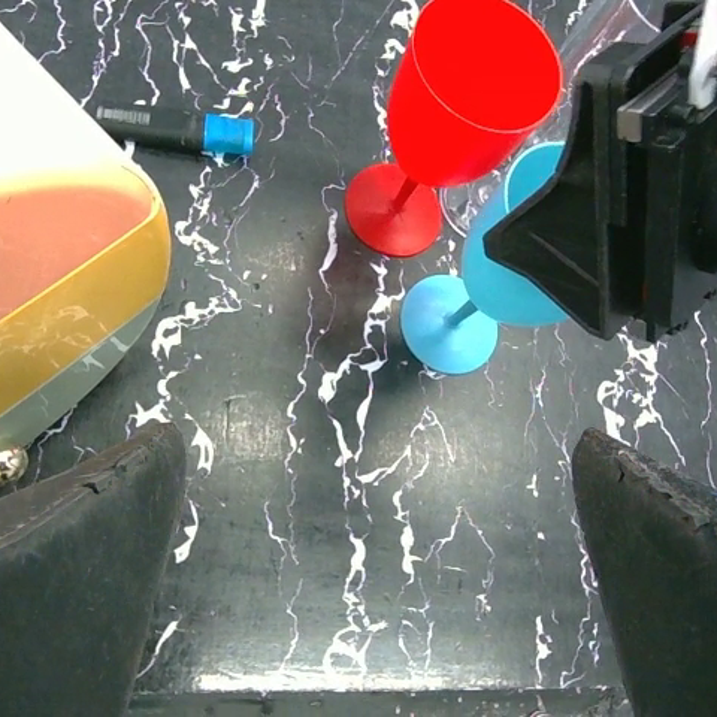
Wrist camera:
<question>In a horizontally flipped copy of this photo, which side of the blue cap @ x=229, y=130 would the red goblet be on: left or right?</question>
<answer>Left.</answer>
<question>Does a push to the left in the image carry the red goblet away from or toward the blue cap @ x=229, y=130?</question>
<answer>Toward.</answer>
